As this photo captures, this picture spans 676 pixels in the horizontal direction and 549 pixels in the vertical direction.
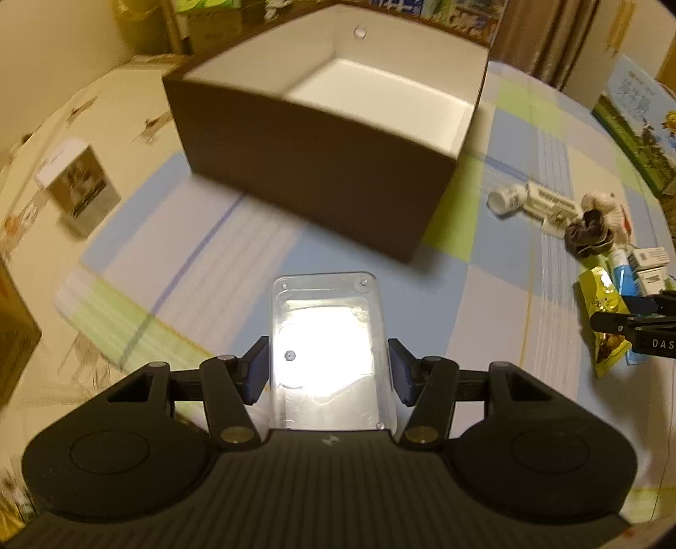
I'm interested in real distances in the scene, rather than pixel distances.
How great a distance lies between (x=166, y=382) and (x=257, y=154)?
199mm

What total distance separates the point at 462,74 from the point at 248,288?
0.422 m

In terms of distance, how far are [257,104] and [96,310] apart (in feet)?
0.704

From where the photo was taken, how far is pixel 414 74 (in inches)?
16.33

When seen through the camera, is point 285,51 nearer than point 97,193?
Yes

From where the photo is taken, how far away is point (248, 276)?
0.243 m

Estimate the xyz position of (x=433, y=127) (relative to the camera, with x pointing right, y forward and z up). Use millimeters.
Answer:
(133, 366, 183)

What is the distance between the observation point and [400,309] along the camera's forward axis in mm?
238

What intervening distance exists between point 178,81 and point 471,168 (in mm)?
322

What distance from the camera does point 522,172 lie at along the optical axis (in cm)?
34.3

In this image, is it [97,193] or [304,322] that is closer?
[304,322]

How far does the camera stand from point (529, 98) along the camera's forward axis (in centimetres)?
46.6

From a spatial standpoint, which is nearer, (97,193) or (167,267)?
(167,267)

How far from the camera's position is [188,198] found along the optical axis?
0.280 m

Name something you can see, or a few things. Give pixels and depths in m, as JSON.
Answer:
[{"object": "box", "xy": [321, 139], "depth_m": 0.193}, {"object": "case", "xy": [327, 350], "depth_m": 0.124}, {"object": "bench", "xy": [236, 253], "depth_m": 0.253}]

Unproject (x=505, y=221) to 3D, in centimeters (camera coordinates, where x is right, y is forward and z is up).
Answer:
(18.6, 29.7, 5.0)

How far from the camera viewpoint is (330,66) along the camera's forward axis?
0.432 meters

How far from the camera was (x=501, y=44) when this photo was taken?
1090 mm
